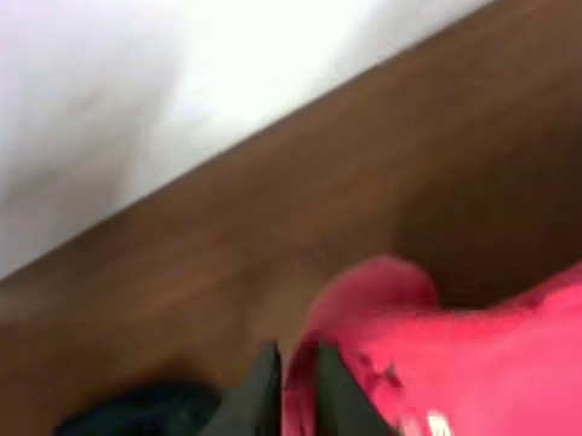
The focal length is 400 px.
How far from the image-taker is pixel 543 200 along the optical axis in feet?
1.065

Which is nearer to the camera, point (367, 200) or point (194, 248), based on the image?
point (367, 200)

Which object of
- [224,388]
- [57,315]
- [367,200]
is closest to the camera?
[367,200]

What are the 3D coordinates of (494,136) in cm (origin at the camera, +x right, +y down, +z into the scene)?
(18.4, -7.4, 34.9)

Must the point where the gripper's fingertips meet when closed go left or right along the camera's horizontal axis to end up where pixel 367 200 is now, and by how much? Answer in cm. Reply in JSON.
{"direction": "right", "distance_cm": 7.5}

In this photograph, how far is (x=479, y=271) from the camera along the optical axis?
337 millimetres

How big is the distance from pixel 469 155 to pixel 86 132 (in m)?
0.362

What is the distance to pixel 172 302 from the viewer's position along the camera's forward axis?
476 mm

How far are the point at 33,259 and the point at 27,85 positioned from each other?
0.385 metres

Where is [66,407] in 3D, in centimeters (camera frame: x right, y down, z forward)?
(-29.9, 25.2, 52.6)

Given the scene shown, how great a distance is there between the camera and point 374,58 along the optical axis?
1.319 ft

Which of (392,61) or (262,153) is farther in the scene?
(262,153)

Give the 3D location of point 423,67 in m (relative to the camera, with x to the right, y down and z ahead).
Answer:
(0.132, -0.150, 0.387)

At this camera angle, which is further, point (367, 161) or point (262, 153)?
point (262, 153)

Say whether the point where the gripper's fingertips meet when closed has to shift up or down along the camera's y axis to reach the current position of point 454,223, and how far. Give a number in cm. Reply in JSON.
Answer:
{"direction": "up", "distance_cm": 2.9}

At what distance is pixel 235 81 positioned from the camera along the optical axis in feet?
1.241

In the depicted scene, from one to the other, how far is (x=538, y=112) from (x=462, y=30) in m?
0.110

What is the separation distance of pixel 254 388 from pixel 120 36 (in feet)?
1.002

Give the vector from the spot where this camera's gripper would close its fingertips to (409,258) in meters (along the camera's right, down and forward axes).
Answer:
(0.109, 0.004, 0.270)

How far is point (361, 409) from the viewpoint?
0.063 metres

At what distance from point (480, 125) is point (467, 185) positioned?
0.189ft

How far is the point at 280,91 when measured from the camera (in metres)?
0.411

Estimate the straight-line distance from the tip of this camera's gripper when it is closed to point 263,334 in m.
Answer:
0.336

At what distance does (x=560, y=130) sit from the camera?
32.7 cm

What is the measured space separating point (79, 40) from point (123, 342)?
0.361 m

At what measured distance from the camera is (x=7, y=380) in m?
0.585

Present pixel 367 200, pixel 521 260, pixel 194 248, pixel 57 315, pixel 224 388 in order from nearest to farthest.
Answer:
pixel 521 260
pixel 367 200
pixel 224 388
pixel 194 248
pixel 57 315
